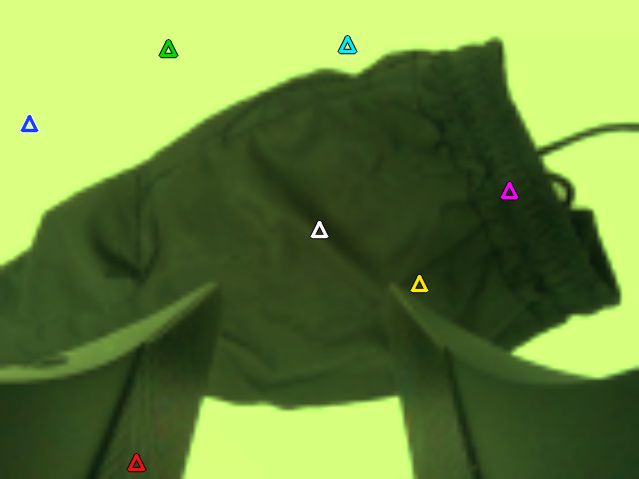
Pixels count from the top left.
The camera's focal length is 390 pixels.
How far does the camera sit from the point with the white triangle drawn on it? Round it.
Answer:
0.27m
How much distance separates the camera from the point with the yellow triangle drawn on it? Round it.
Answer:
0.26m
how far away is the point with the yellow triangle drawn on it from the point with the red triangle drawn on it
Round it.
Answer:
0.20m
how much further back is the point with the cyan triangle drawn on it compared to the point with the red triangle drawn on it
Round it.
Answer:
0.18m
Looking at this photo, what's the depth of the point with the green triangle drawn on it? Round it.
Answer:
0.32m
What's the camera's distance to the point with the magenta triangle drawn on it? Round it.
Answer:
0.22m
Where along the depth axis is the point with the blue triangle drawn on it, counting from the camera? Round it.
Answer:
0.41m
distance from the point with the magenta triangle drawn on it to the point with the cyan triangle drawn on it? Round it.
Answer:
0.14m
